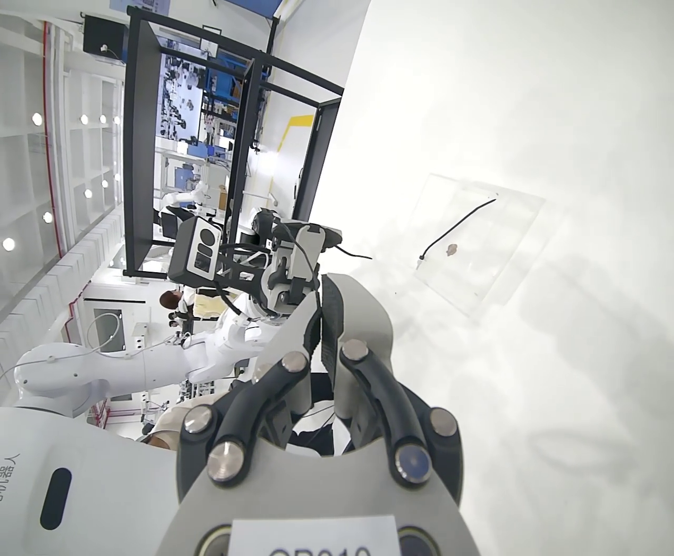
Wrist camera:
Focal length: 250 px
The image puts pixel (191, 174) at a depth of 402.3 centimetres.
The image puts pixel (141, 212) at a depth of 90.7 centimetres.
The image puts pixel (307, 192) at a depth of 118.0 centimetres.
